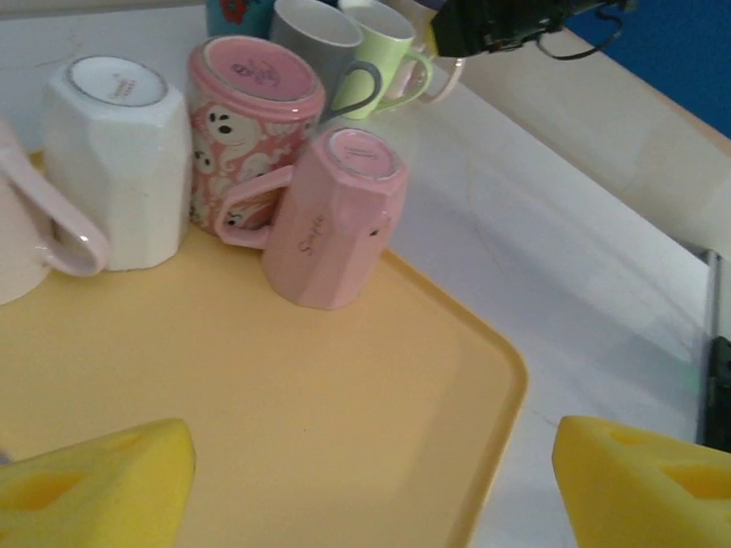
Q1. Ignoring left and right, is the pink cartoon mug @ (x=257, y=114) up or down from the pink faceted mug @ (x=337, y=217) in the picture?
A1. up

Q2. Would the yellow tray @ (x=343, y=434) remain out of reach after the fingertips travel 9 cm straight toward it? Yes or no?
A2. Yes.

Q3. With the white mug @ (x=114, y=160) as reference, answer right or left: where is the pink cartoon mug @ (x=257, y=114) in the image?
A3. right

Q4. In terms of the image's left and right, which way does the white mug @ (x=114, y=160) go to reach the pink faceted mug @ (x=337, y=217)?
A4. right

Q5. Should the gripper move up or down in the image if it needs to get away from the white mug @ (x=114, y=160)?
A5. down

